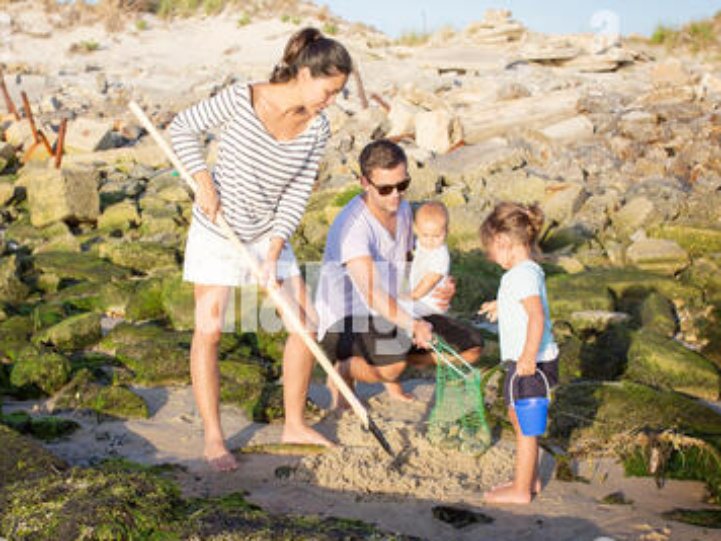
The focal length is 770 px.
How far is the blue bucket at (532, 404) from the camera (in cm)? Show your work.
Endpoints: (537, 371), (537, 438)
True size ≈ 33.0 cm
Size in pixels = 438 - 371 = 67 px
Depth = focal length * true size / size in pixels = 770 * 33.0 / 67 = 379.3 cm
